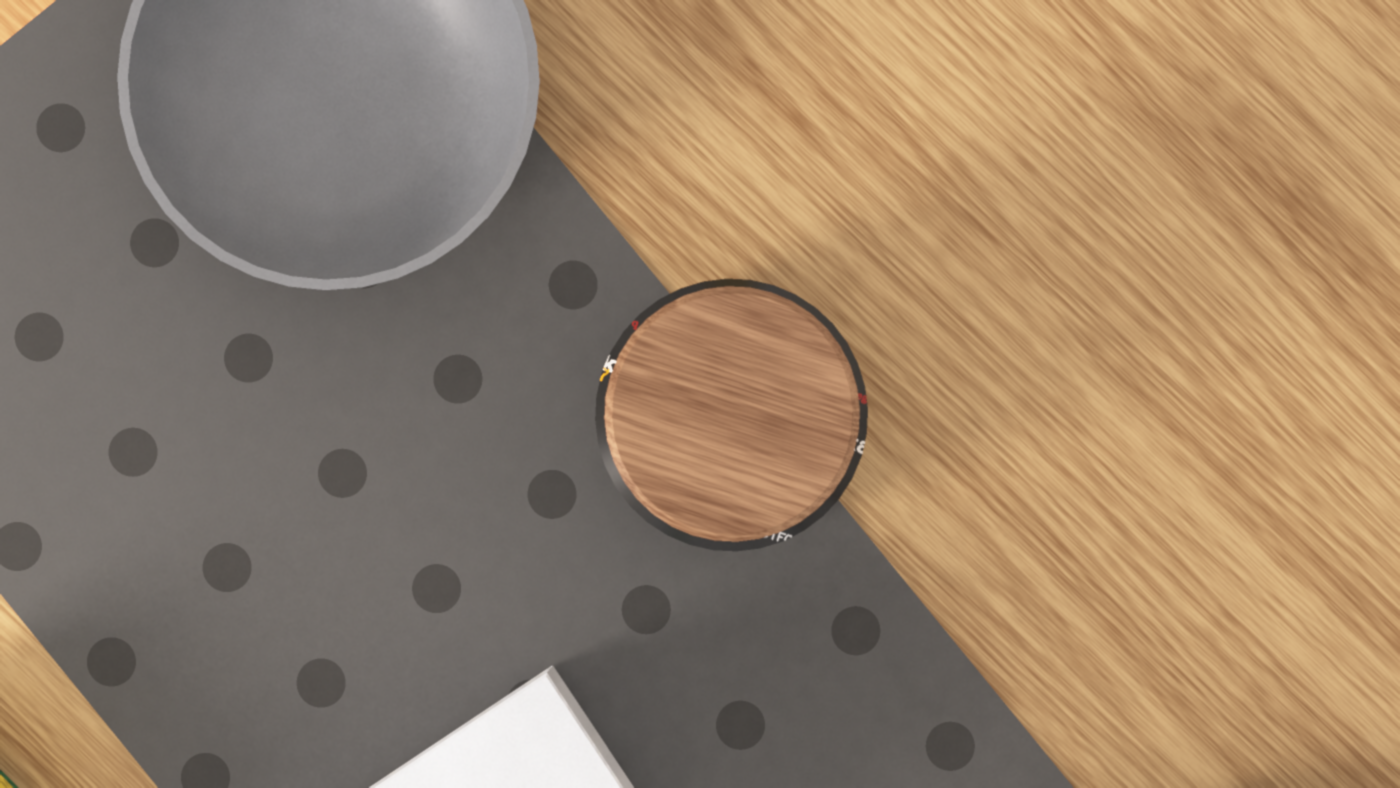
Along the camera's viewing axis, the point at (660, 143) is 1.28 meters out.
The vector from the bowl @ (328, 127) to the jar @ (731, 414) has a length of 0.19 meters.
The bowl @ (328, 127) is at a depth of 1.28 meters.
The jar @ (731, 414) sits 1.15 meters from the camera.
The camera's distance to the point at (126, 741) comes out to 1.28 meters.
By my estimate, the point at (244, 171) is 1.27 meters from the camera.
